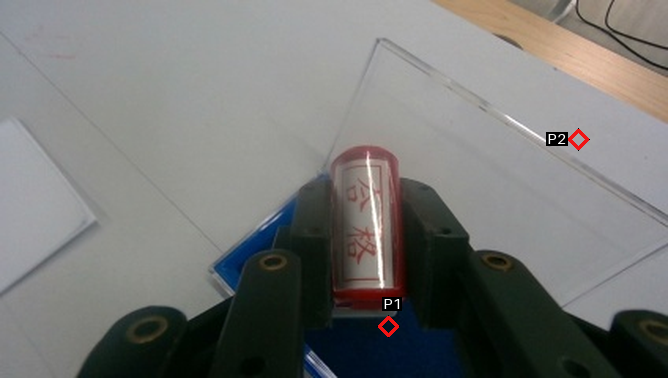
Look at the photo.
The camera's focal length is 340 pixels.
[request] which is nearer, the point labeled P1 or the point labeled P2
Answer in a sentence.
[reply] The point labeled P1 is closer to the camera.
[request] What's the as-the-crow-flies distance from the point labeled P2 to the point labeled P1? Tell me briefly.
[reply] Just about 210 millimeters.
